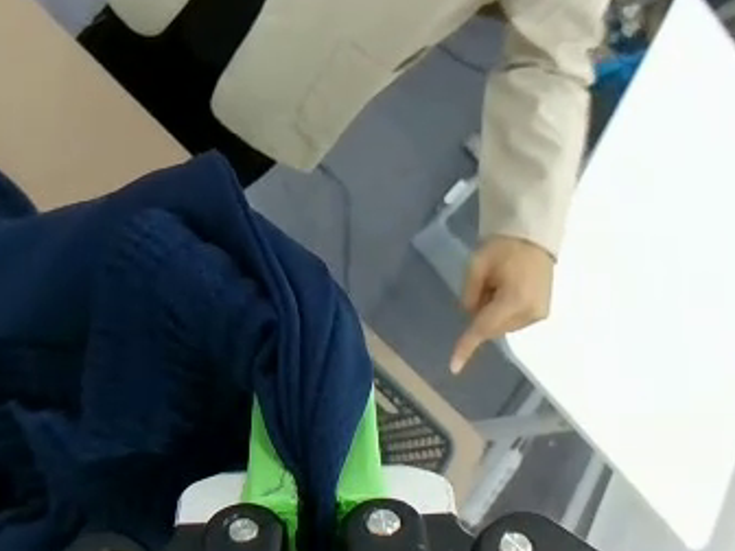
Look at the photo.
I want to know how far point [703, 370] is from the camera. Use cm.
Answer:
Approximately 132.7 centimeters.
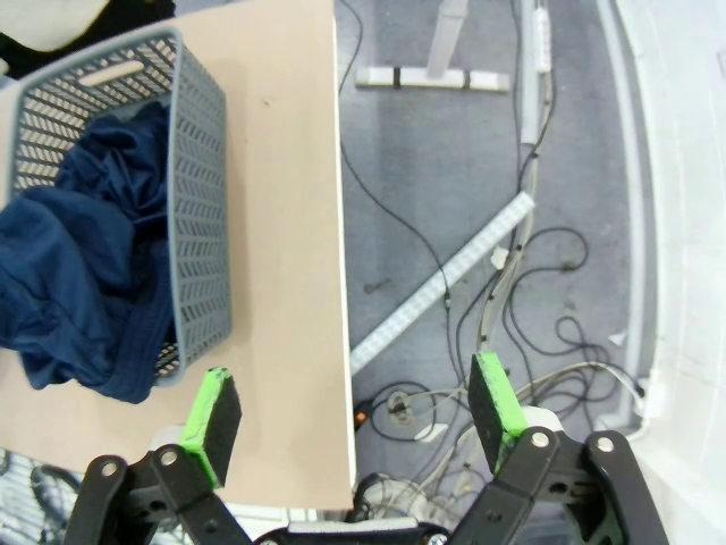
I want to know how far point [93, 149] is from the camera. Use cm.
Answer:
Approximately 34.9 centimeters.
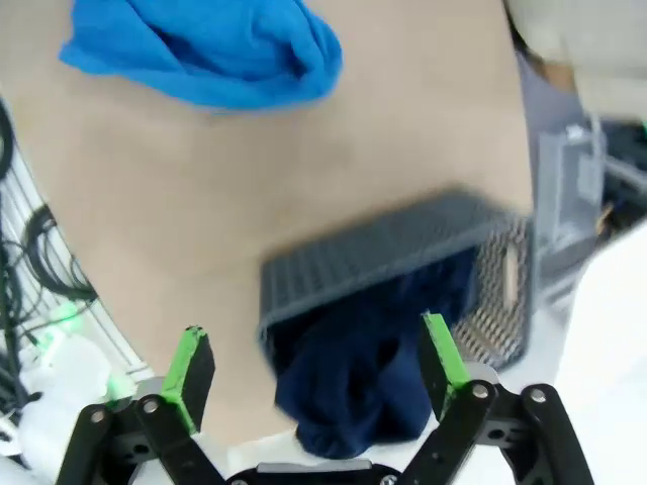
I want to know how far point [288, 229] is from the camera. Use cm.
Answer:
Approximately 40.7 centimeters.
